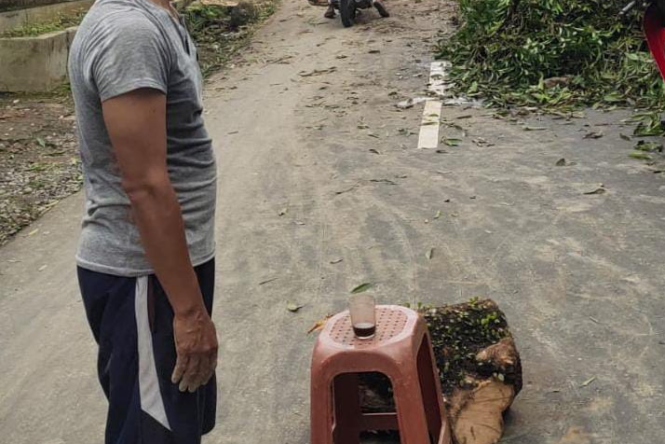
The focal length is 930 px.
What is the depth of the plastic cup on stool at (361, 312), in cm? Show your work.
Edge pixels: (361, 292), (363, 338)
Physical size parallel to the image plane ~ 14.0 cm
Size in the image = sqrt((363 - 361)**2 + (338 - 292)**2) = 46 px
Depth = focal length * physical size / size in the image = 930 * 14.0 / 46 = 283.0 cm
